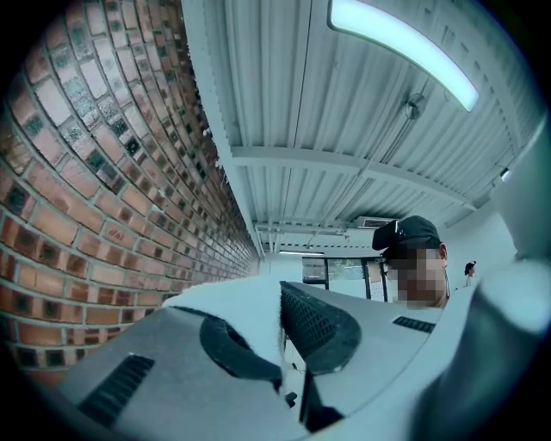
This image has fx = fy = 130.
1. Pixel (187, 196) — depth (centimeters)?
around 56.7 centimeters
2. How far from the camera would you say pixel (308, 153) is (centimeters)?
around 120.2 centimeters
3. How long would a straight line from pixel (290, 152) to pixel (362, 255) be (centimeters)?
around 473.1 centimeters
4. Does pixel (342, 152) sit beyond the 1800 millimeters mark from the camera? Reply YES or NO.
NO
